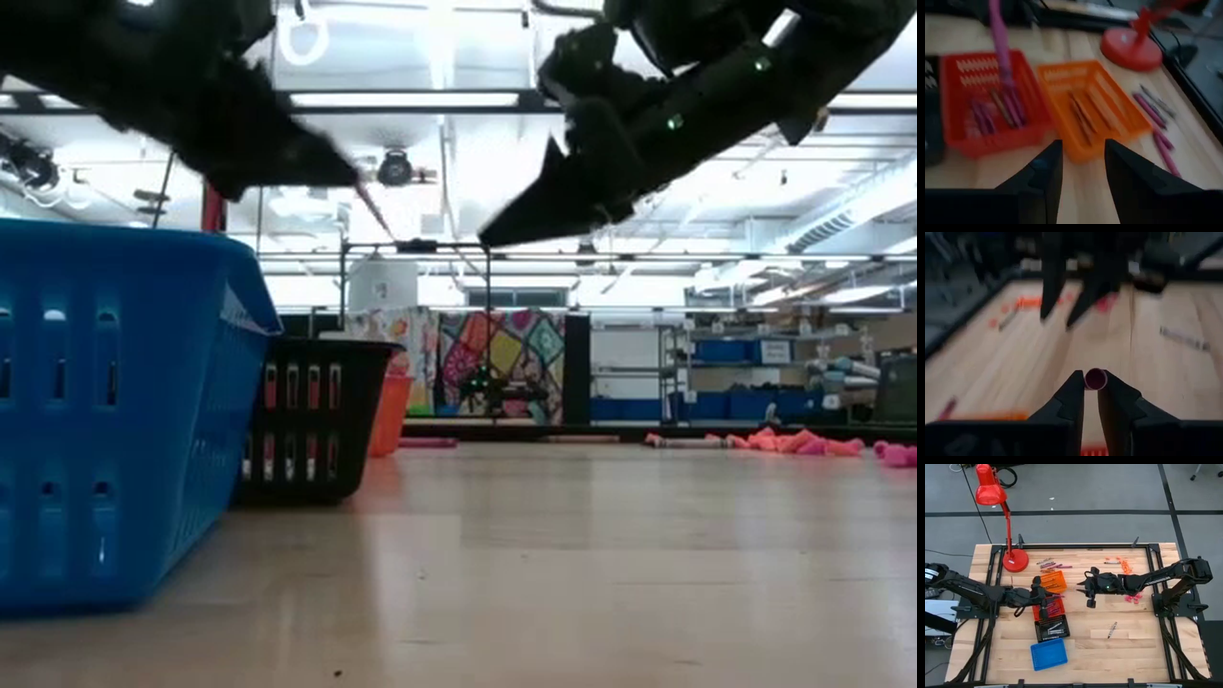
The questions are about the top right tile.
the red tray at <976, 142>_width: 4.4 in
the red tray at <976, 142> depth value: 8.1 in
